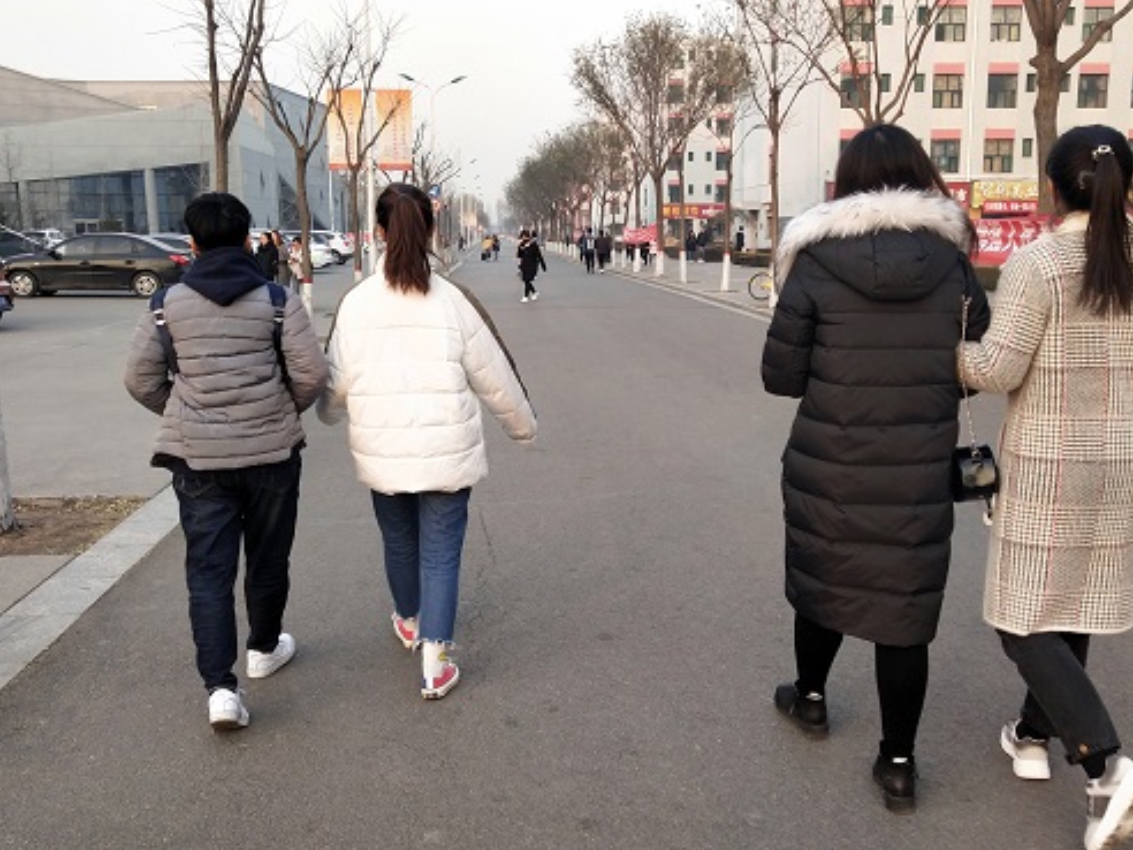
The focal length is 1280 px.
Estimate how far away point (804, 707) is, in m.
3.770
